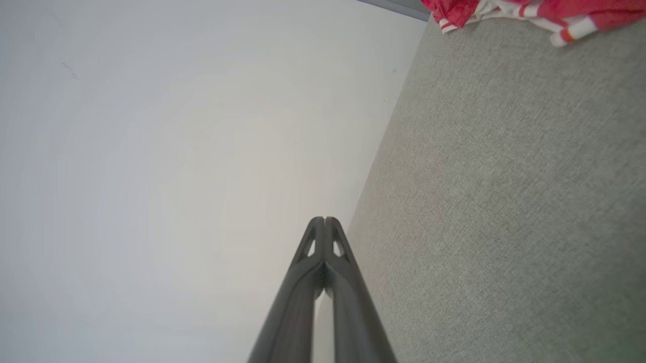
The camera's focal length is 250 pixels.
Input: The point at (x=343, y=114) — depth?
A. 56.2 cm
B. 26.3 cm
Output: A
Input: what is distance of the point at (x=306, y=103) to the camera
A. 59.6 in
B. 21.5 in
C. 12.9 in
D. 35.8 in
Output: B
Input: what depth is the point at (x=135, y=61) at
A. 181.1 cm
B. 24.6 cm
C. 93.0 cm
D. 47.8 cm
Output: D
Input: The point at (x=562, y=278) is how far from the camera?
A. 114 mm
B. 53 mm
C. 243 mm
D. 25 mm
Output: A
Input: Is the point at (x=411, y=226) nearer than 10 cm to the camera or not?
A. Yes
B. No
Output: B
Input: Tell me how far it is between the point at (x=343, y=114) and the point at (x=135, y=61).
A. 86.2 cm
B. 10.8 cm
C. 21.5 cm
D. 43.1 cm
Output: D
